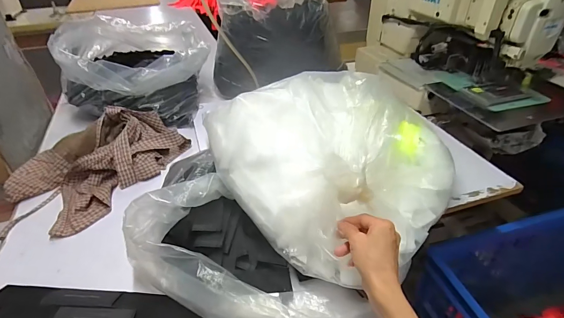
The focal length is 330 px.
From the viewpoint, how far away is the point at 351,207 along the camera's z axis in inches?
18.86

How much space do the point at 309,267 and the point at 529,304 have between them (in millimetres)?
1155

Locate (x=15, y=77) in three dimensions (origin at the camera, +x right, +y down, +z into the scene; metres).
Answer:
(-0.659, -0.202, 0.815)

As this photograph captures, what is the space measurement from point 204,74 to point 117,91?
69.9cm

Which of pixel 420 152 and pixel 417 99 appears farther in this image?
pixel 417 99

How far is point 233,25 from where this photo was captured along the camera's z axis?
3.197ft

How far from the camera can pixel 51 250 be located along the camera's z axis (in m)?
0.59

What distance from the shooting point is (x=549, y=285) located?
1.16 m

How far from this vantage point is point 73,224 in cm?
63.0

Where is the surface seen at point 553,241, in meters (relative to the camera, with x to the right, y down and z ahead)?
(0.913, 0.277, 1.110)

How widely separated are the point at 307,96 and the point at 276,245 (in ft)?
0.78

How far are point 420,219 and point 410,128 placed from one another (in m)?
0.17

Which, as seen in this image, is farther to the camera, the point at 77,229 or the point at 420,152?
the point at 77,229

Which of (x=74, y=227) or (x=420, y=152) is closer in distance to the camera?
(x=420, y=152)

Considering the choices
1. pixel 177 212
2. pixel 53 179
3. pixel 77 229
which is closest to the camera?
pixel 177 212

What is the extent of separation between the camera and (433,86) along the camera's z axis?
98.8 centimetres

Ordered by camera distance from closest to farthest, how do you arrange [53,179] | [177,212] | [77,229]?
[177,212], [77,229], [53,179]

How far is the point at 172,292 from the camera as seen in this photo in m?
0.47

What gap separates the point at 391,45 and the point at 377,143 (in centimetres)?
80.6

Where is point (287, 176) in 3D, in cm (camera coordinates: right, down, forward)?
(0.8, 2.6, 49.1)

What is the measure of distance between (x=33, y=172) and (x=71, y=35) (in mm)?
434

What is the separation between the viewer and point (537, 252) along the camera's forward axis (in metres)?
1.15

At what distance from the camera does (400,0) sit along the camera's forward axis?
104.5cm
